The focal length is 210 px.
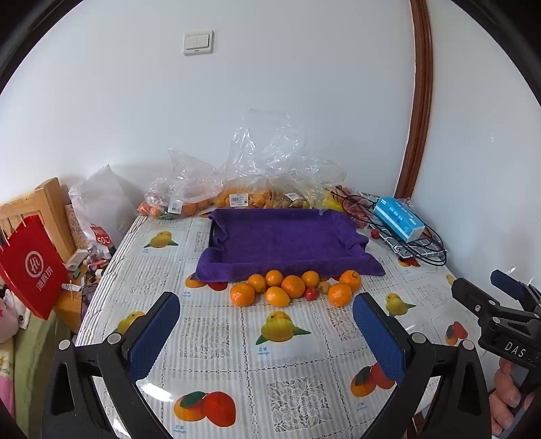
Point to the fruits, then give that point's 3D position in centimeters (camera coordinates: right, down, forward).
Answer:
[294, 287], at (4.7, 9.0, 34.0)

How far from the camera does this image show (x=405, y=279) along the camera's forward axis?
39.3cm

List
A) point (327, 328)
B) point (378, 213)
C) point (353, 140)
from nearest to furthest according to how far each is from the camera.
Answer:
point (327, 328) < point (378, 213) < point (353, 140)

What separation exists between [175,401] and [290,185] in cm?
54.9

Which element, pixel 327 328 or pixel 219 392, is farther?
pixel 327 328

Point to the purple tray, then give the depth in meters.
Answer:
(287, 236), 0.497 meters

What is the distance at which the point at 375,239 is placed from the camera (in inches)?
20.48

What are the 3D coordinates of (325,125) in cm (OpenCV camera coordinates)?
(18.8, -35.3, 58.8)

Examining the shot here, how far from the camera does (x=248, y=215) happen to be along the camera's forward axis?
52.8cm

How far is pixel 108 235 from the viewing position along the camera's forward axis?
524 millimetres

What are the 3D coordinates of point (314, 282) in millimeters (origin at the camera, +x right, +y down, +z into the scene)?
(85, 86, 360)

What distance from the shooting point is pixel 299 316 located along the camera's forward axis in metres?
0.323

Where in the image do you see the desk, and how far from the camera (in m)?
[237,355], 0.256 m

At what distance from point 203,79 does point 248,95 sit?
0.146 m

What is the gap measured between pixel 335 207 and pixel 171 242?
459 mm

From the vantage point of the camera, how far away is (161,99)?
1.554 feet

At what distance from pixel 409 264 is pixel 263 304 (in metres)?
0.381

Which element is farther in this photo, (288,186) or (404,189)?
(404,189)

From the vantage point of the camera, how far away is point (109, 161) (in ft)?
1.793

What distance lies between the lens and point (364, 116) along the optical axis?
0.572 metres
